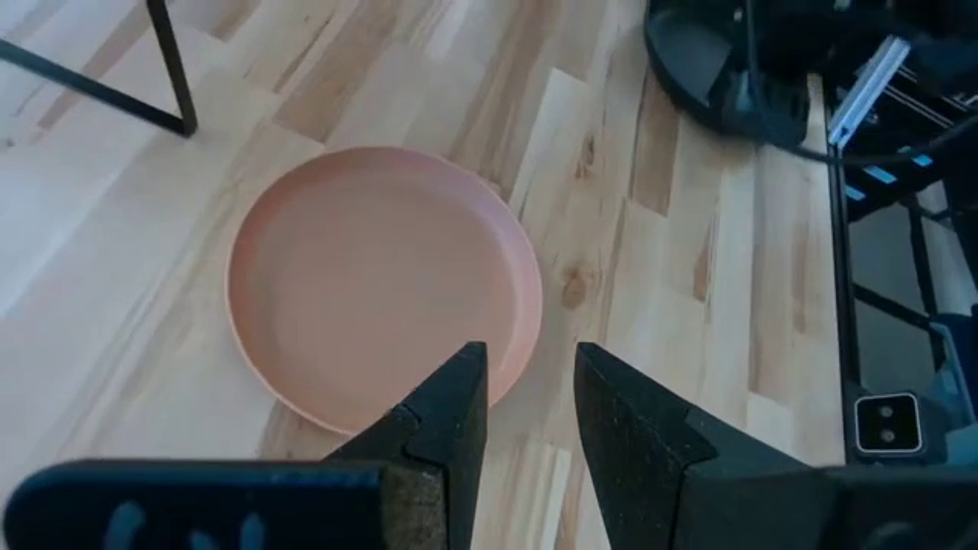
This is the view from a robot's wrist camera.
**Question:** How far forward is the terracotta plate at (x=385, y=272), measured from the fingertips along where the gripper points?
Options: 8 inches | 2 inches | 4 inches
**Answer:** 8 inches

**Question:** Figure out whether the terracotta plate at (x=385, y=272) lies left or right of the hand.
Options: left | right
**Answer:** left

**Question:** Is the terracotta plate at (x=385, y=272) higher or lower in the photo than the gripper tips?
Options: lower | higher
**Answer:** higher

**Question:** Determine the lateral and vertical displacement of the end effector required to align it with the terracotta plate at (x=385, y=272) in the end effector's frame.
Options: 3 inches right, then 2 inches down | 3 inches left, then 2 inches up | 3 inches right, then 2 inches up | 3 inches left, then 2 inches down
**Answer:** 3 inches left, then 2 inches down

